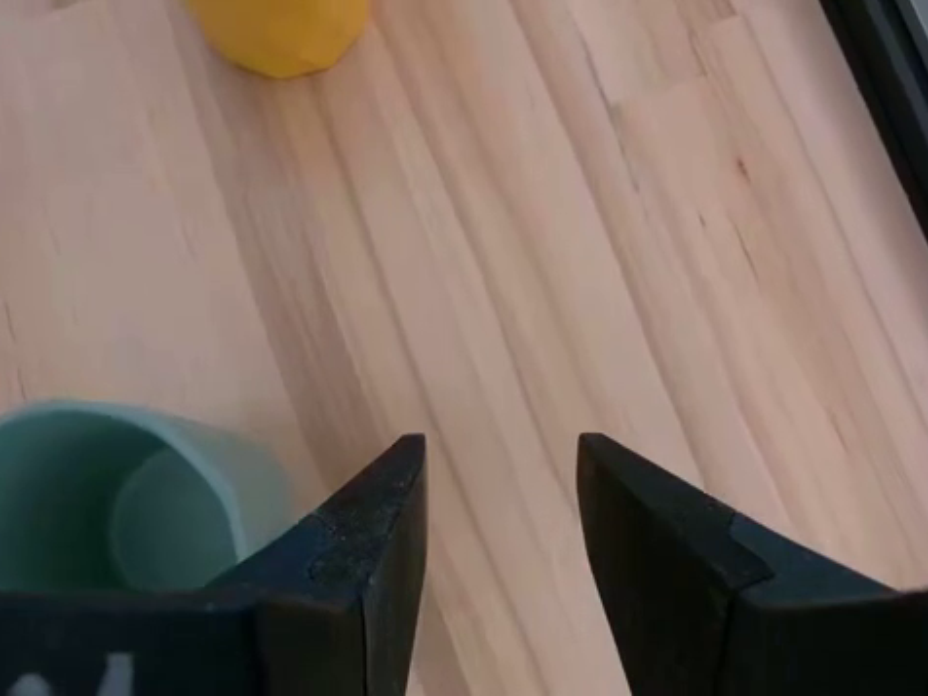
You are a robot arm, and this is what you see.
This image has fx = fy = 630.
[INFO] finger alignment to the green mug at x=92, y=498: Left by 13.4 cm and down by 6.9 cm
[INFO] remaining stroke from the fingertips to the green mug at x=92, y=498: 9.0 cm
